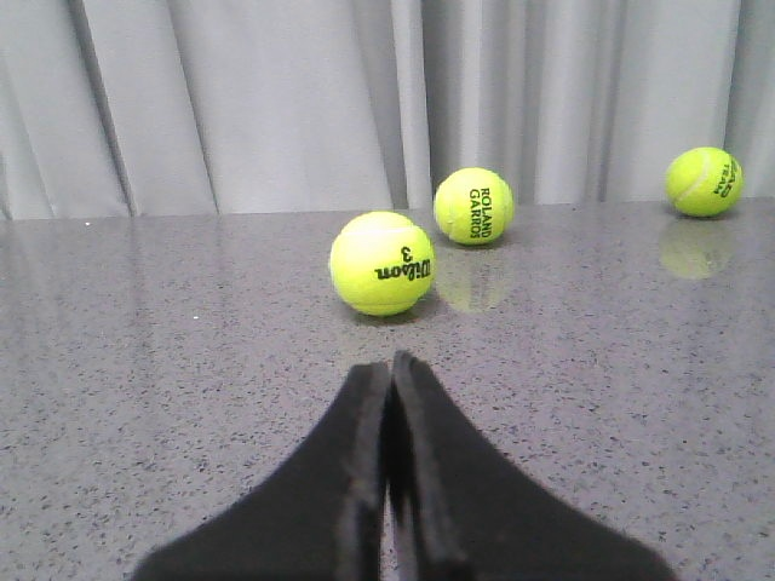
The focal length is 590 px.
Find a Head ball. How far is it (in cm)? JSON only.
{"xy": [702, 182], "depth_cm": 54.0}
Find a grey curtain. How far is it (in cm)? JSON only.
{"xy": [280, 98], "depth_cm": 62.7}
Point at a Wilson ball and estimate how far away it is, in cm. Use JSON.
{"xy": [382, 262], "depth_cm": 36.2}
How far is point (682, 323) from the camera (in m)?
0.366
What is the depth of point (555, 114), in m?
0.626
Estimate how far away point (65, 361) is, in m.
0.365
